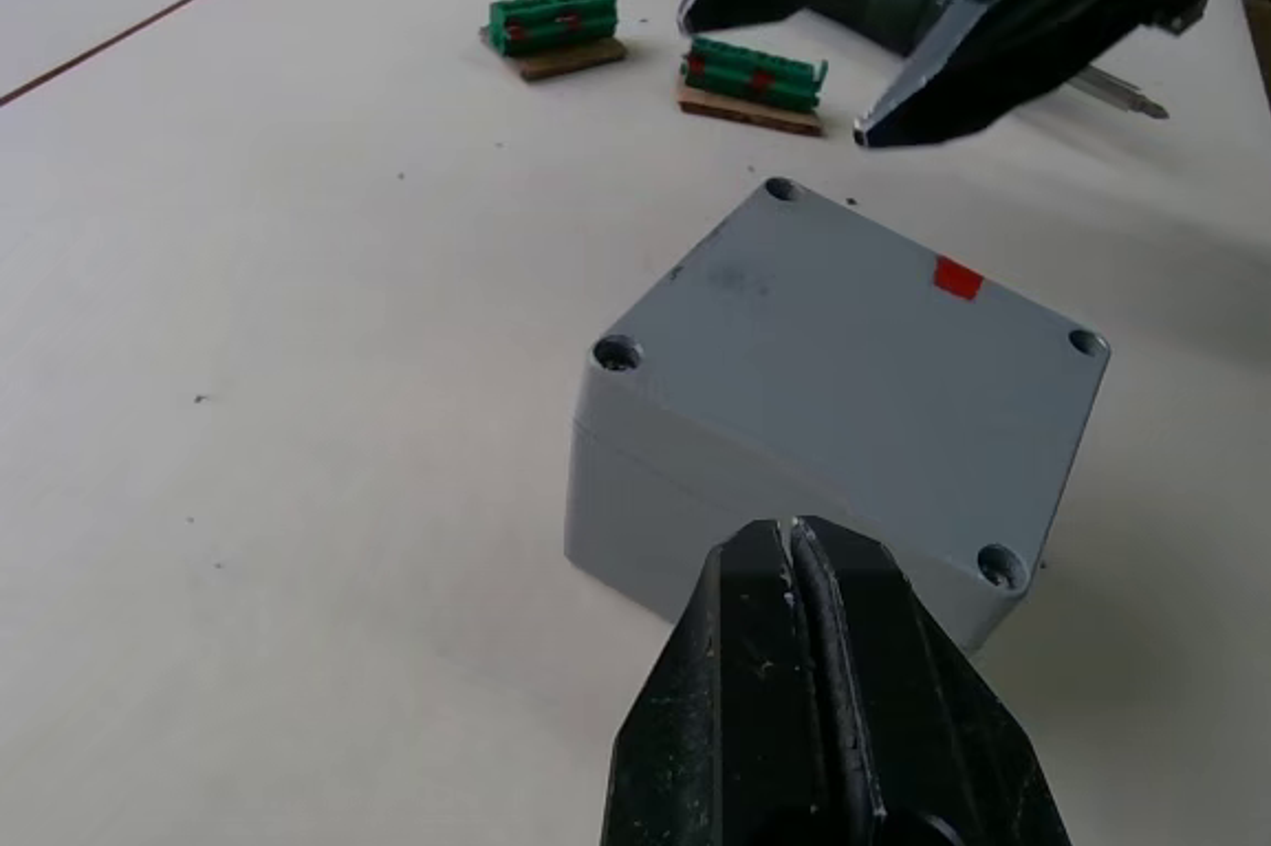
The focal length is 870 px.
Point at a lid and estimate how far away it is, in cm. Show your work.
Position in the image: (851, 360)
Edge pixels: (678, 264), (1064, 476)
Size in the image = √((1064 − 678)² + (476 − 264)²) = 440 px
Actual size ≈ 7.5 cm
Distance = focal length × actual size ÷ size in the image = 870 × 7.5 ÷ 440 = 14.8 cm
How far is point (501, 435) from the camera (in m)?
0.19
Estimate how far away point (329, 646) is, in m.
0.15
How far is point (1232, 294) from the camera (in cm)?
29.1
